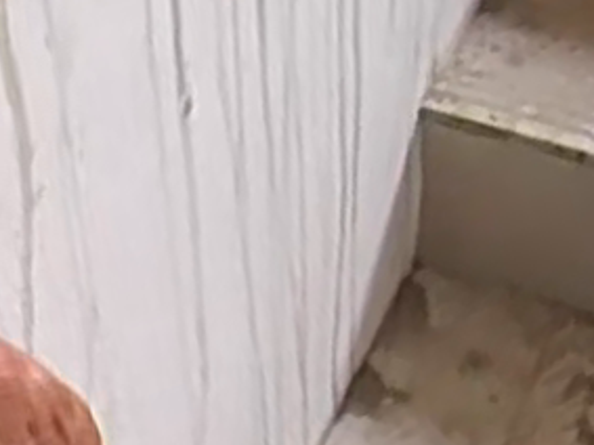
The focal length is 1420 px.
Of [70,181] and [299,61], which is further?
[299,61]

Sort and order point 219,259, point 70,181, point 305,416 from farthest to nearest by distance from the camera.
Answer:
point 305,416
point 219,259
point 70,181

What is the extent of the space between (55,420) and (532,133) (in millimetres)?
756

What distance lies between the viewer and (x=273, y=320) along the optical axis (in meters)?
0.878

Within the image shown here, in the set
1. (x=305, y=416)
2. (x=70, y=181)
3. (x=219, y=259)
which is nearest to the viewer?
(x=70, y=181)

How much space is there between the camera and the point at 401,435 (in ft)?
3.461

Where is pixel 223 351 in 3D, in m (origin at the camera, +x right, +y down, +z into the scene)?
(-0.041, 0.073, 0.811)

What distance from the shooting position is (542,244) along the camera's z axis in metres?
1.108

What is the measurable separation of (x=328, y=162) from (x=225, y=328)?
0.488 ft

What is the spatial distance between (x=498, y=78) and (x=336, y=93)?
25.7cm

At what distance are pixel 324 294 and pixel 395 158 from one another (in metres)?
0.141

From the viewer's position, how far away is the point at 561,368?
1.139m

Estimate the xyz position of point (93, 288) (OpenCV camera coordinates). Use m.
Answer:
(-0.088, 0.029, 0.635)

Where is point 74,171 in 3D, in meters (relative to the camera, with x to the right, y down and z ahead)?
(-0.088, -0.020, 0.583)

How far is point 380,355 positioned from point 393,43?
0.942 ft

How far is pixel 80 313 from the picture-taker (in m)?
0.627

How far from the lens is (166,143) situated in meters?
0.661

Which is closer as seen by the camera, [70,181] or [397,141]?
[70,181]

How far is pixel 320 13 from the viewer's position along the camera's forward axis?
2.625ft

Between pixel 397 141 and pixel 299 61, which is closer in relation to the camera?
pixel 299 61

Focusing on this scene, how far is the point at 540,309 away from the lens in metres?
1.158

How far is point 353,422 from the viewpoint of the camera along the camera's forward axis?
1065 millimetres

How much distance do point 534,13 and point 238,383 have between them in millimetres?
507
